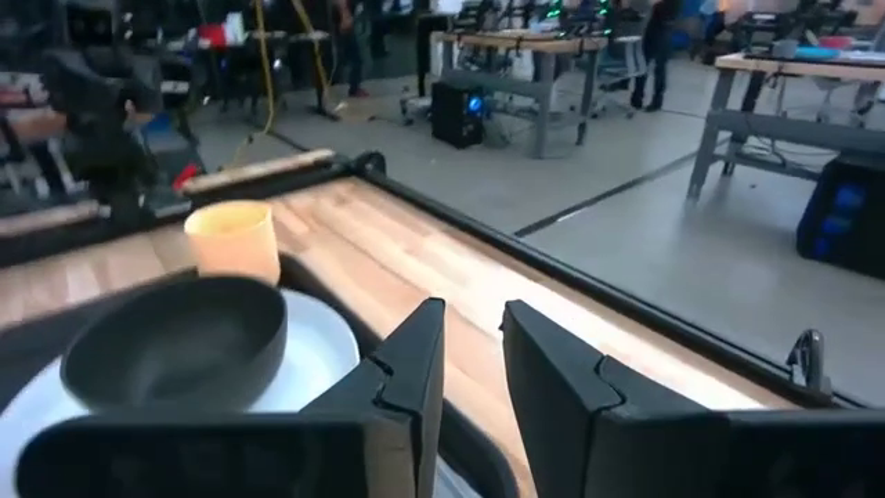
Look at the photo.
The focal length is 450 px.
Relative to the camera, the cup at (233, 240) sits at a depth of 44.4cm.
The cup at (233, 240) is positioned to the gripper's left.
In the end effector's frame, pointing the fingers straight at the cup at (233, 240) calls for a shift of 21.6cm to the left and 9.3cm down.
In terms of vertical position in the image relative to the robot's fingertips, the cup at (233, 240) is further up.
